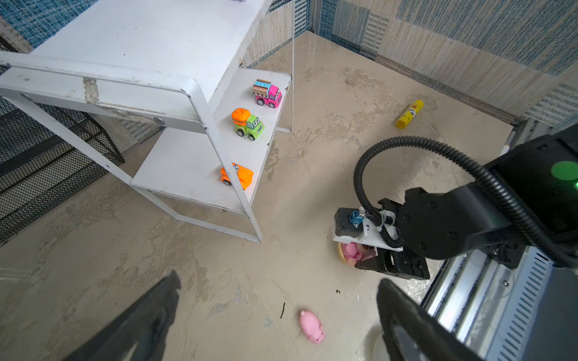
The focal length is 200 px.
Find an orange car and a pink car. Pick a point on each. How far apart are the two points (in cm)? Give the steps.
Orange car: pixel (245, 173), depth: about 29.3 cm
Pink car: pixel (268, 94), depth: about 35.6 cm
Gap across the image: about 13.3 cm
Depth gap = 35.6 - 29.3 = 6.3 cm
Total distance = sqrt(gap across the image^2 + depth gap^2) = sqrt(13.3^2 + 6.3^2) = 14.7 cm
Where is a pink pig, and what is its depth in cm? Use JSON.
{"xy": [312, 327], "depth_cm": 33.2}
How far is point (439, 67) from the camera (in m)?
0.610
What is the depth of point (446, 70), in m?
0.602
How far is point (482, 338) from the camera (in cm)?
33.2
